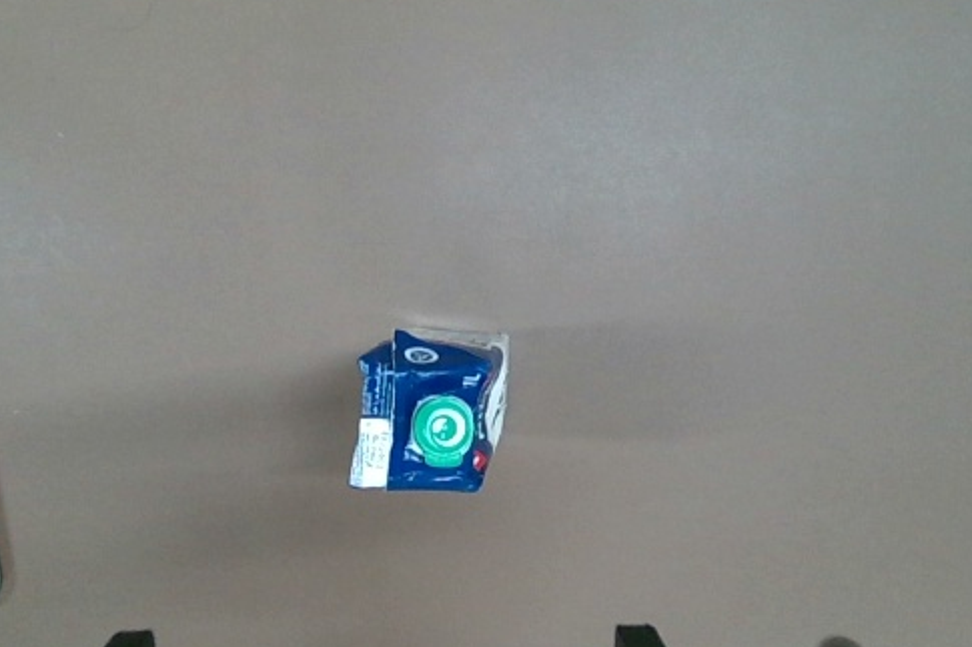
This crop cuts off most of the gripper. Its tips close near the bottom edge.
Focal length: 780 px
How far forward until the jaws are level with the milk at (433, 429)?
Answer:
Roughly 0.239 metres.
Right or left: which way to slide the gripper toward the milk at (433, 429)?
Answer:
It's right for the milk at (433, 429).
